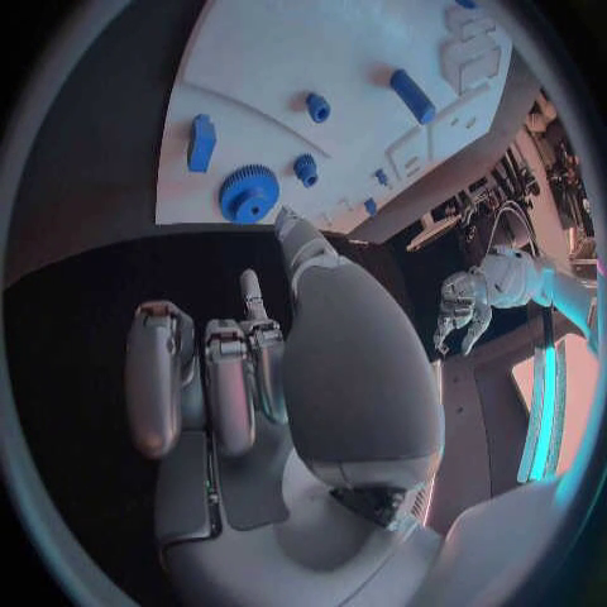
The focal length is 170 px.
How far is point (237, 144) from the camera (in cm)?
10.5
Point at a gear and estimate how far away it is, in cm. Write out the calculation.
Location: (249, 192)
Edges: (249, 166), (249, 223)
Apparent size = 223 - 166 = 57 px
True size ≈ 4.6 cm
Distance = focal length × true size / apparent size = 170 × 4.6 / 57 = 13.7 cm
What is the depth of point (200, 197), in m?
0.133
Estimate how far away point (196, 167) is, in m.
0.081
